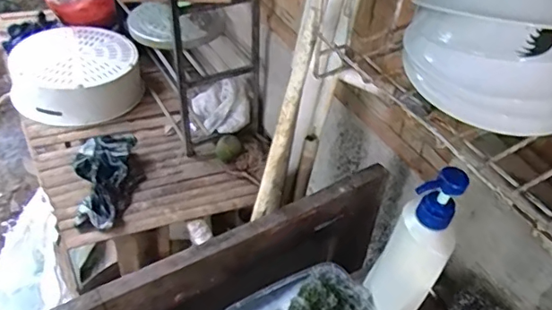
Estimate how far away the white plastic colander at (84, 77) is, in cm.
127.5
